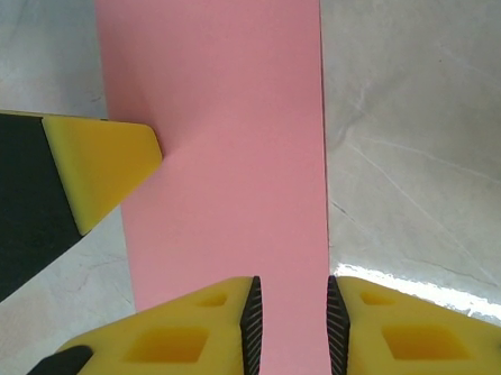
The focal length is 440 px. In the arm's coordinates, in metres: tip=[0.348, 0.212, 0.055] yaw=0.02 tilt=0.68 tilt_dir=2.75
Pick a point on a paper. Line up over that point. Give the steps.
Paper: pixel (213, 29)
Spot straight below the gripper: (385, 226)
Error right in the picture ≈ -0.066 m
Error up in the picture ≈ 0.057 m
Picture right, in the arm's axes = (cos(yaw), sin(yaw)) = (cos(0.02), sin(0.02)) = (1.000, 0.020)
Picture up, in the arm's axes = (-sin(yaw), cos(yaw)) = (-0.020, 1.000)
Move = error right · picture right + error up · picture up = -0.066 · (1.000, 0.020) + 0.057 · (-0.020, 1.000) = (-0.067, 0.056) m
Goal = tip + move = (0.348, 0.212) + (-0.067, 0.056) = (0.281, 0.268) m
Length of the move = √((-0.067)² + 0.056²) = 0.087 m
Lined up to begin with (within 0.02 m)? 0.087 ≥ 0.02, so no
